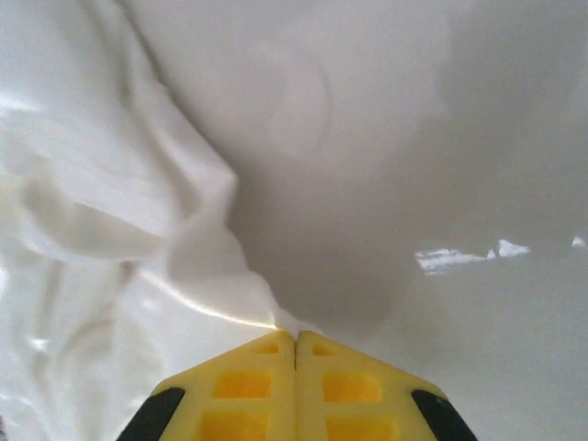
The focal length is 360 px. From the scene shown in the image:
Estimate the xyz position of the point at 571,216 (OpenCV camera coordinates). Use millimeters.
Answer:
(72, -1, 92)

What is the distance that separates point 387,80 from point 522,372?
0.332 ft

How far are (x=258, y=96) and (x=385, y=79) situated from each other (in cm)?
4.2

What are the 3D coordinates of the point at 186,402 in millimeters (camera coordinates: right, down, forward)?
(-18, 31, 60)

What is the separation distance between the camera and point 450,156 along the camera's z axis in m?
0.100

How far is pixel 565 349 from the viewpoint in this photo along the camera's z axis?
0.349 feet

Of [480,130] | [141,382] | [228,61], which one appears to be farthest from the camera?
[141,382]

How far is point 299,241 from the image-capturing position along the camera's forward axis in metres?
0.135

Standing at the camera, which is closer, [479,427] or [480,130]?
[480,130]

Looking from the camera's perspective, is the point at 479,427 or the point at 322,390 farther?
the point at 479,427

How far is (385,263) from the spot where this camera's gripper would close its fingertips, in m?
0.046

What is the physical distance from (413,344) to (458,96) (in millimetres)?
86

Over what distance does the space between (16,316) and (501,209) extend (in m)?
0.252

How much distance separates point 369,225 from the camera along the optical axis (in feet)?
0.392

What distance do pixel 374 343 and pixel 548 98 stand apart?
9.7 centimetres

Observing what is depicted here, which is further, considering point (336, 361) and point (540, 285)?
point (540, 285)

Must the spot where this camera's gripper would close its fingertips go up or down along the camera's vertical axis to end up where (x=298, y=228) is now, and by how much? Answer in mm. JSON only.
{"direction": "up", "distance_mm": 31}

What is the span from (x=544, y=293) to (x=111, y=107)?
0.152 metres

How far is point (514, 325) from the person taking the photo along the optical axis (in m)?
0.110

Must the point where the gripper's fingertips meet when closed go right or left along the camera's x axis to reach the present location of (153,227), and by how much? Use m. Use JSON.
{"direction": "left", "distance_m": 0.055}

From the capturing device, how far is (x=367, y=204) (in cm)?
11.7

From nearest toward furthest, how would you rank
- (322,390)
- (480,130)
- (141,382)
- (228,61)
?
(322,390), (480,130), (228,61), (141,382)

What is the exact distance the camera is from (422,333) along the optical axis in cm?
12.7

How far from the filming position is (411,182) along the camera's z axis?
4.25 inches

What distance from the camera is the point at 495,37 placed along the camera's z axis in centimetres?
8.5

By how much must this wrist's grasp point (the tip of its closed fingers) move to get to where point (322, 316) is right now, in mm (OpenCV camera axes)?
(11, 5, 51)

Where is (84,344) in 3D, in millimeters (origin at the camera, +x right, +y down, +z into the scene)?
(-111, 66, 191)
